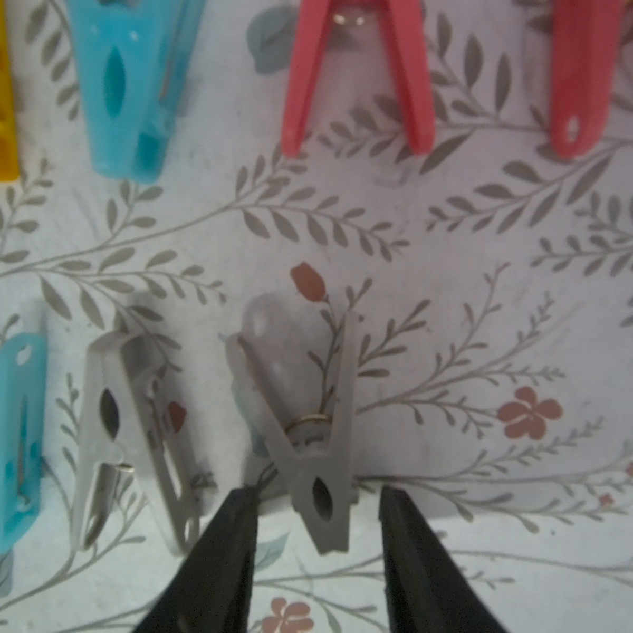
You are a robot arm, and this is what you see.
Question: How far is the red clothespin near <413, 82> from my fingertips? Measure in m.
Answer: 0.10 meters.

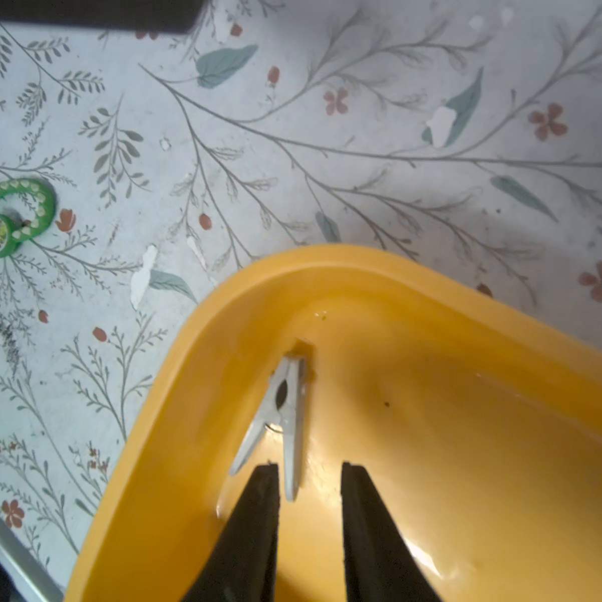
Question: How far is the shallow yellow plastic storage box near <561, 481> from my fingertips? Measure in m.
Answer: 0.10 meters.

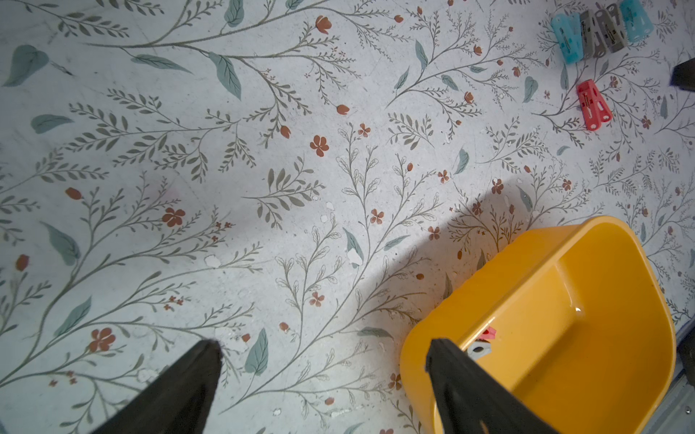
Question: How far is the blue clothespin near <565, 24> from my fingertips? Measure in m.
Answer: 0.45 meters.

